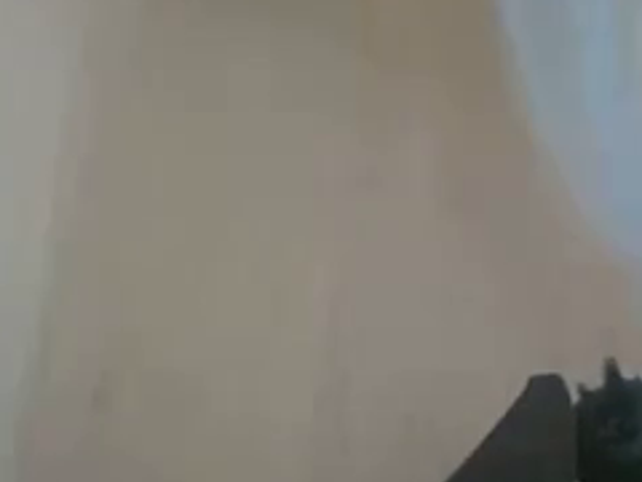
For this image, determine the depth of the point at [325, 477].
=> 149 mm
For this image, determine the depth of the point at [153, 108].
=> 169 mm
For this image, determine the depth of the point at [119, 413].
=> 156 mm
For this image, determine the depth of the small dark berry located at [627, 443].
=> 102 mm
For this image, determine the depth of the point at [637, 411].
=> 103 mm
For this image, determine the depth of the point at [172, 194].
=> 164 mm
